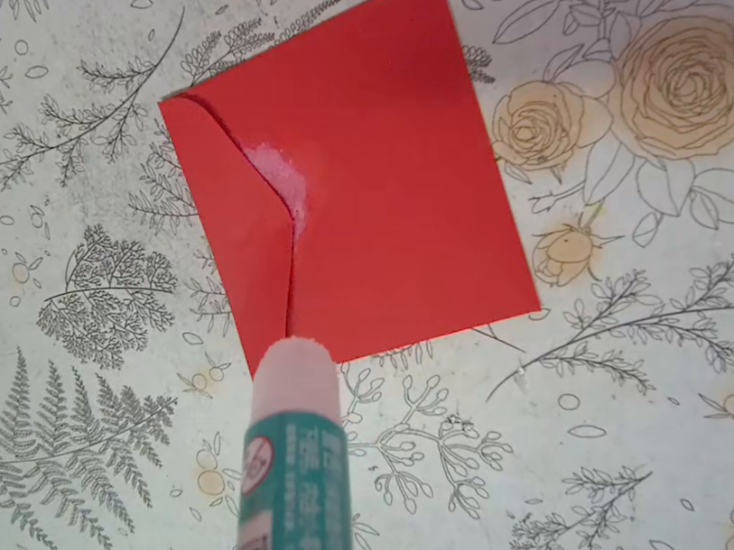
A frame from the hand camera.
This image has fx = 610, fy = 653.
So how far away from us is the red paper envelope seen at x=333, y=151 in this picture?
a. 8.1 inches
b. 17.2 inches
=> a. 8.1 inches
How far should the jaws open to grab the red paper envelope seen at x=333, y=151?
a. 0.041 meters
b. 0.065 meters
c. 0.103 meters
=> c. 0.103 meters
